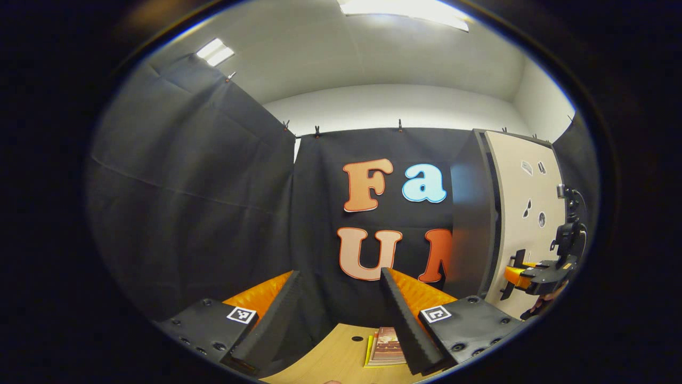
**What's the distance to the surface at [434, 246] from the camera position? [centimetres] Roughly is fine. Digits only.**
66

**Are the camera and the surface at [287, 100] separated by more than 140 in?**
nope

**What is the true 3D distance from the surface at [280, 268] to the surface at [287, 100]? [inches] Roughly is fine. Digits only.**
105

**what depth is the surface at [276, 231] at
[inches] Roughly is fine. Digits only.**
33

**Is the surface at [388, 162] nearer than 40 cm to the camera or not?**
nope

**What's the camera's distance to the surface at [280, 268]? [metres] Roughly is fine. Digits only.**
0.80

